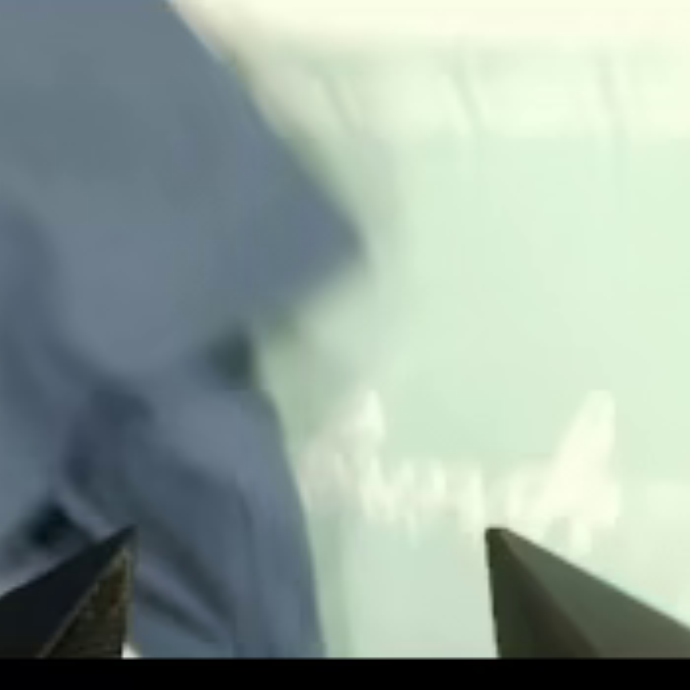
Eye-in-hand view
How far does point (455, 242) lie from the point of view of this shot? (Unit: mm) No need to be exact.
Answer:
around 254 mm
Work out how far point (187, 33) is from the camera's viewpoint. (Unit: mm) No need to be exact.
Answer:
around 256 mm
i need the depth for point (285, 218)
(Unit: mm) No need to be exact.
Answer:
around 266 mm
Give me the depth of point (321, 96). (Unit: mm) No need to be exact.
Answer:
around 251 mm
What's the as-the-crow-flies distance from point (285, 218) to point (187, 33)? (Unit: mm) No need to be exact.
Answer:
around 58 mm
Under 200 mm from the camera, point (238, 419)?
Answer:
no
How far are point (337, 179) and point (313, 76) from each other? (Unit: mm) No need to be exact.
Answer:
around 28 mm
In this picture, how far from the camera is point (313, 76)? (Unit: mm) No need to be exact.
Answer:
around 250 mm
